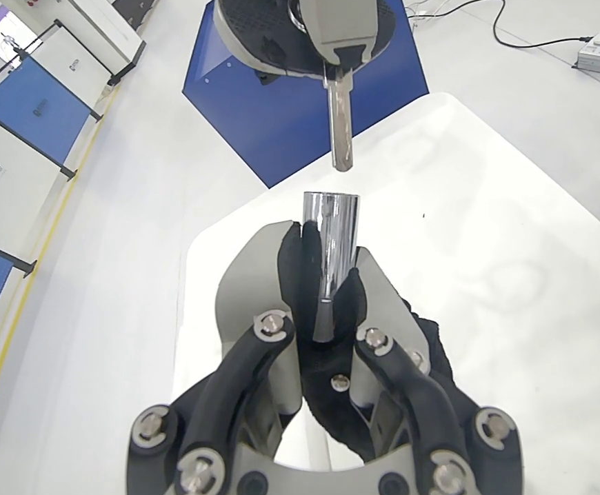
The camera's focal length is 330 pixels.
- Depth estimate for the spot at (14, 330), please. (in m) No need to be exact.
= 2.59
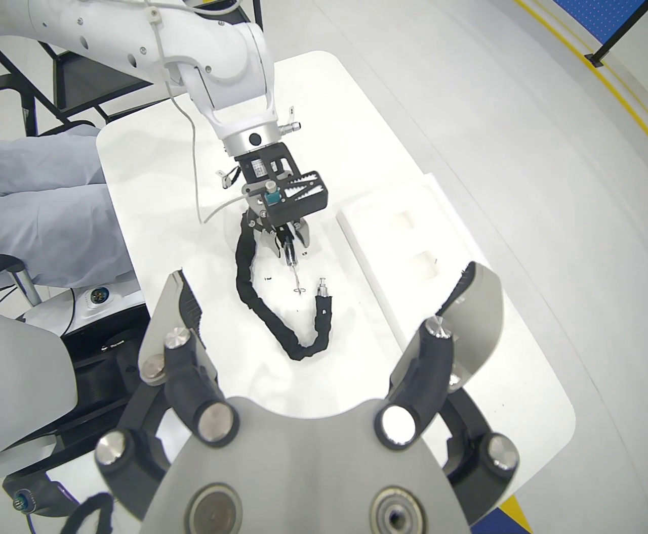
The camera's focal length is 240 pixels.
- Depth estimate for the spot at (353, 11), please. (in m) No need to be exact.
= 1.56
